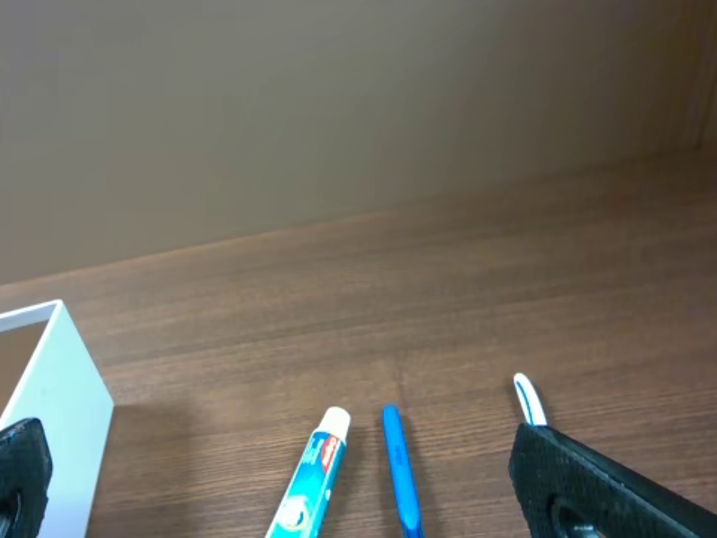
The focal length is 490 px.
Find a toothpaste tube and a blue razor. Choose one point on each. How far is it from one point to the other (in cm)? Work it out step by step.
Toothpaste tube: at (315, 477), depth ~ 27.1 cm
Blue razor: at (396, 467), depth ~ 27.0 cm
Difference across the image ~ 4.5 cm
Depth difference = 27.1 - 27.0 = 0.1 cm
Distance = sqrt(difference across the image**2 + depth difference**2) = sqrt(4.5**2 + 0.1**2) = 4.5 cm
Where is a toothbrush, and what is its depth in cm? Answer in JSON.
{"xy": [525, 396], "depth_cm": 30.4}
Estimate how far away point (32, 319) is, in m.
0.335
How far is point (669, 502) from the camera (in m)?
0.063
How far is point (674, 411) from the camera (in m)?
0.285
